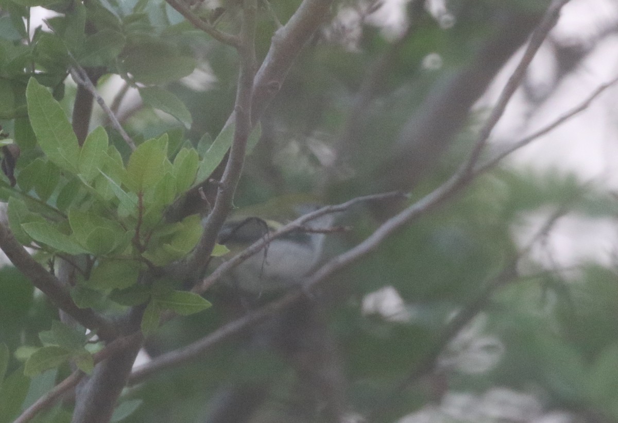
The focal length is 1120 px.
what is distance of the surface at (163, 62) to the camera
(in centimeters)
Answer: About 95.8 centimetres
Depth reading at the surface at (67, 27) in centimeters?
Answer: About 92.6 centimetres
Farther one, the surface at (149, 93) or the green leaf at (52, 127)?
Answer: The surface at (149, 93)
